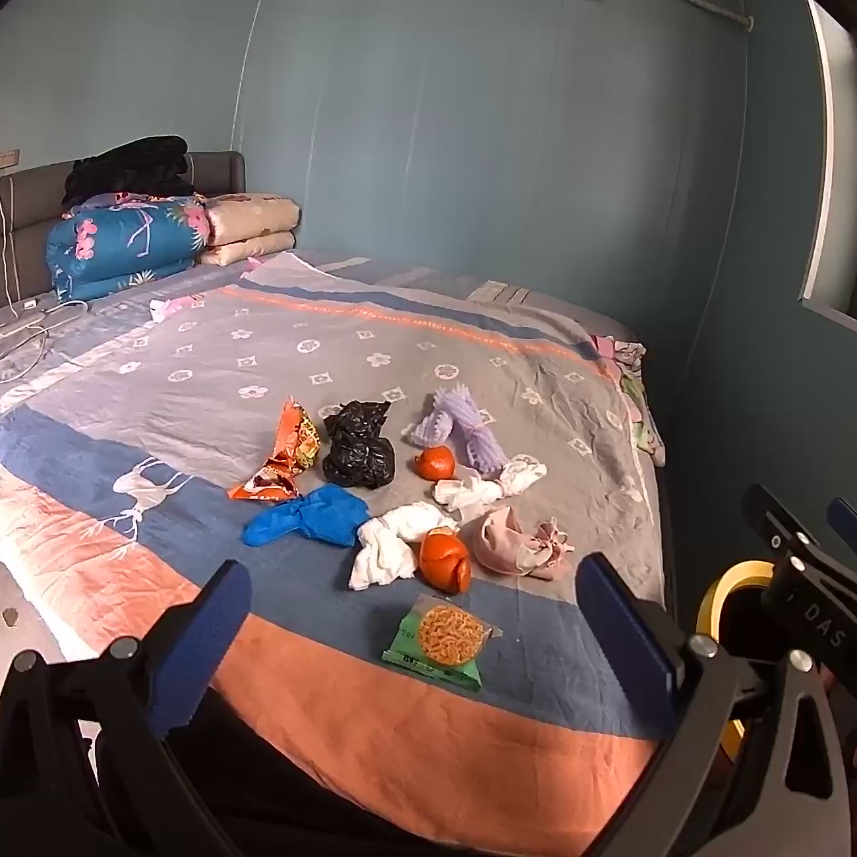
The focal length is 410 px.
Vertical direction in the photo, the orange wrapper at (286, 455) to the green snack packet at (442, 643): down.
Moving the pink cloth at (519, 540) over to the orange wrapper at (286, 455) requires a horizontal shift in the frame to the left.
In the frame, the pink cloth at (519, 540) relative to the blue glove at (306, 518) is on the right.
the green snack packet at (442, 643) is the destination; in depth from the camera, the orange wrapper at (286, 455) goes closer
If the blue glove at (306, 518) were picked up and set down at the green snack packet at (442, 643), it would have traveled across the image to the right.
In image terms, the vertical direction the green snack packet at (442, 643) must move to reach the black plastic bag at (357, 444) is up.
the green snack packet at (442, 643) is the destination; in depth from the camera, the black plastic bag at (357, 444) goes closer
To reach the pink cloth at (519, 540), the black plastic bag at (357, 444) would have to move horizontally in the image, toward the right.
